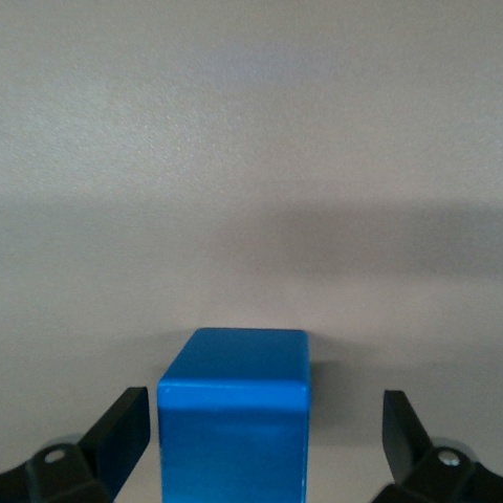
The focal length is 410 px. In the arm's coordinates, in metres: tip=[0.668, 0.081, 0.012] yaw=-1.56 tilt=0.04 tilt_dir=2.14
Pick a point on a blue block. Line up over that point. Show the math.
Blue block: at (235, 392)
Where the gripper would land: (270, 400)
Error right in the picture ≈ -0.008 m
Error up in the picture ≈ 0.021 m
Picture right, in the arm's axes = (cos(yaw), sin(yaw)) = (cos(-1.56), sin(-1.56)) = (0.011, -1.000)
Picture up, in the arm's axes = (-sin(yaw), cos(yaw)) = (1.000, 0.011)
Move = error right · picture right + error up · picture up = -0.008 · (0.011, -1.000) + 0.021 · (1.000, 0.011) = (0.021, 0.008) m
New position = tip + move = (0.668, 0.081) + (0.021, 0.008) = (0.689, 0.089) m
Distance to move = √(0.021² + 0.008²) = 0.022 m
Lined up before moving (within 0.02 m)? 0.022 ≥ 0.02, so no
